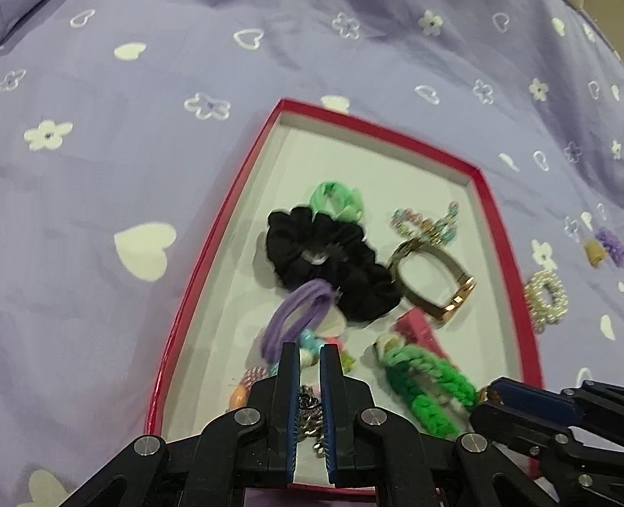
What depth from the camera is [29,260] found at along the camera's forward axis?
13.5cm

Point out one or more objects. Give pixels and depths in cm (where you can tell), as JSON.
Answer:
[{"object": "silver chain", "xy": [310, 423]}, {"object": "pearl scrunchie", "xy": [548, 301], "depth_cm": 25.5}, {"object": "red-rimmed white tray", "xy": [252, 253], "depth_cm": 19.5}]

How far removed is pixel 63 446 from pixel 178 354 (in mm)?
72

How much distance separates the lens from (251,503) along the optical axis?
0.106m

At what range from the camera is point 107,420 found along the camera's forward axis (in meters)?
0.110

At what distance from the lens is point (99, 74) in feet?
0.787

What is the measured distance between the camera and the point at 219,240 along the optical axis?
175 millimetres

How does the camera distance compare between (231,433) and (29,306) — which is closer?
(231,433)

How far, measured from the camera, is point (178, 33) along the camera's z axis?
30.3 centimetres

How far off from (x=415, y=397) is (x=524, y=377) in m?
0.089

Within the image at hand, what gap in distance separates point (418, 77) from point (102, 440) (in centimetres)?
50.2

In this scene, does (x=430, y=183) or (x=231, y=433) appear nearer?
(x=231, y=433)

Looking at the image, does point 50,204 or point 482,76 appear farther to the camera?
point 482,76

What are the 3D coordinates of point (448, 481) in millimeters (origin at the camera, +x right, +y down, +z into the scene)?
(33, 54, 59)

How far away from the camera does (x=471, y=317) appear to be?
0.695 ft

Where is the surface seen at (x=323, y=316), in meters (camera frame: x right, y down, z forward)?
(0.006, 0.033, 0.170)

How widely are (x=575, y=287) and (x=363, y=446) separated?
1.209ft

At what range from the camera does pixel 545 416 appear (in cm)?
12.1
